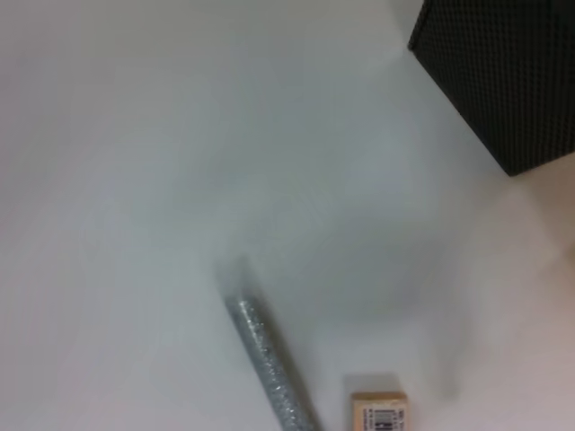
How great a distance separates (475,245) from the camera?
0.23m

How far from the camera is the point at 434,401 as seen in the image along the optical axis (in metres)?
0.22

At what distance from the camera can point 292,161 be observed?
235 mm

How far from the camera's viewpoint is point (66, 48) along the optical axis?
0.807 feet

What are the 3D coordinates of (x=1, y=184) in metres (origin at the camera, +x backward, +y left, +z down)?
(-0.243, 0.129, -0.014)

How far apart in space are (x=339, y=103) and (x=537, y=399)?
0.15m

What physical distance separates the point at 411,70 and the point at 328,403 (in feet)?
0.47

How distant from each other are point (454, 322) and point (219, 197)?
11.1cm

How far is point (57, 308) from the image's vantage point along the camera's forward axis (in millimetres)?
237

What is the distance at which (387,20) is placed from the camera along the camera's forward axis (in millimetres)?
236

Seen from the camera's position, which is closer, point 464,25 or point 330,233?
point 464,25

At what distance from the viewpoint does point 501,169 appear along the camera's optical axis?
0.749ft

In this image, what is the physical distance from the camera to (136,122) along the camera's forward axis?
241 mm

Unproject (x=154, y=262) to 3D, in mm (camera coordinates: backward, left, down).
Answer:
(-235, 60, 20)

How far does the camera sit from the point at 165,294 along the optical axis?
0.767ft

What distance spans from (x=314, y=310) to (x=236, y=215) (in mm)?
53

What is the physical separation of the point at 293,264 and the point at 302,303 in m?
0.02

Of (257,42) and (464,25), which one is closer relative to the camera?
(464,25)

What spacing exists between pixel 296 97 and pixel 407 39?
0.05 m

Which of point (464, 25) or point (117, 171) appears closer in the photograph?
point (464, 25)

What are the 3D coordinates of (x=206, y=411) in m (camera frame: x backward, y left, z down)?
(-0.228, 0.036, 0.081)
